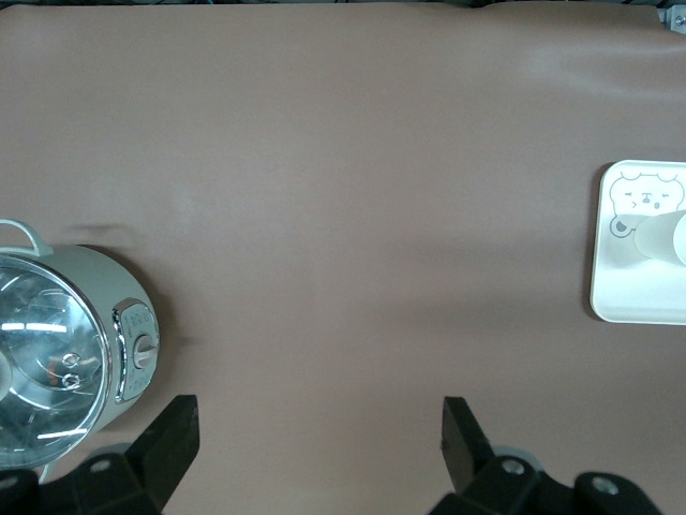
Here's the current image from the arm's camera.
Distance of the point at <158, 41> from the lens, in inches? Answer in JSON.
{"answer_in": 21.7}
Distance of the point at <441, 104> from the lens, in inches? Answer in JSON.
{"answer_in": 22.0}
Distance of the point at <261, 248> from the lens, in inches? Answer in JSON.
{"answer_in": 22.5}
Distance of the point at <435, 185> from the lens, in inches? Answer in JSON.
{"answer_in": 22.3}
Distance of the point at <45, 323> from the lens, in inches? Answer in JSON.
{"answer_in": 19.9}
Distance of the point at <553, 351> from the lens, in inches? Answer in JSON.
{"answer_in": 23.0}
